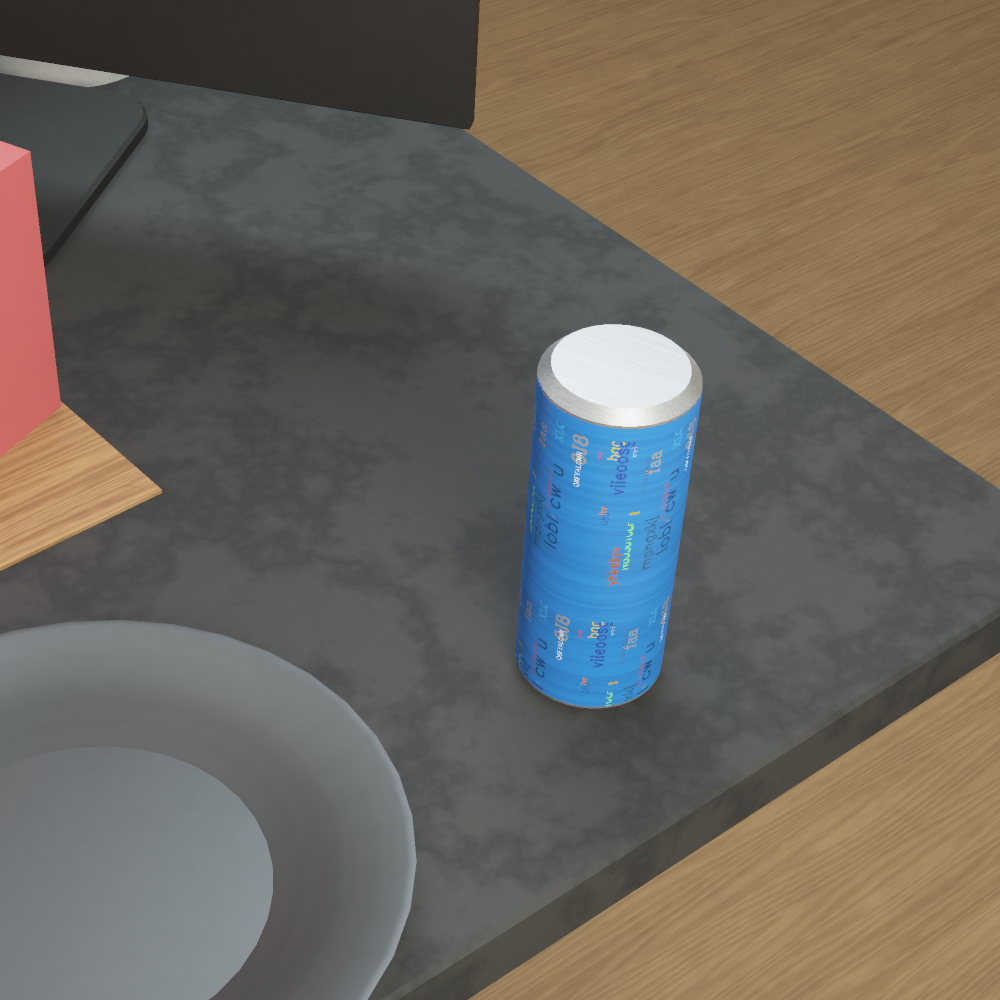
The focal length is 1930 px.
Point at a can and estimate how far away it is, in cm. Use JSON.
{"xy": [605, 512], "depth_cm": 62.0}
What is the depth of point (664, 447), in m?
0.607
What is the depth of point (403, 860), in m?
0.603
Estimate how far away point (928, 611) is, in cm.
73.1
